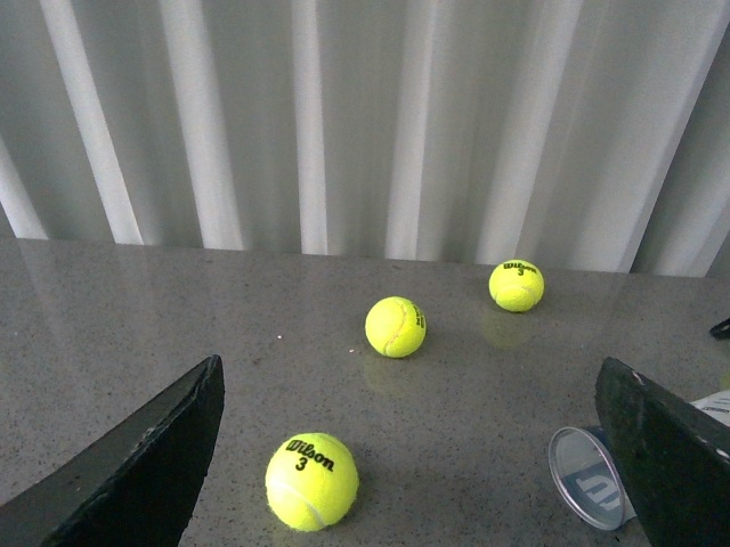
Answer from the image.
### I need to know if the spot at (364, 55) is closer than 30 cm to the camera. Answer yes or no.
No.

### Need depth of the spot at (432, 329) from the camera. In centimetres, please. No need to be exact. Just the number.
57

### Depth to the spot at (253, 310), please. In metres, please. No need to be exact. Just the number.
0.58

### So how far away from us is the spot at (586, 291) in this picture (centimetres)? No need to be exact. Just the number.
67

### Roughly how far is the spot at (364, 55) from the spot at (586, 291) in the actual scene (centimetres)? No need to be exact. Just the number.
46

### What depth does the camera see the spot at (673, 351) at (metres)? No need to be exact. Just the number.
0.55

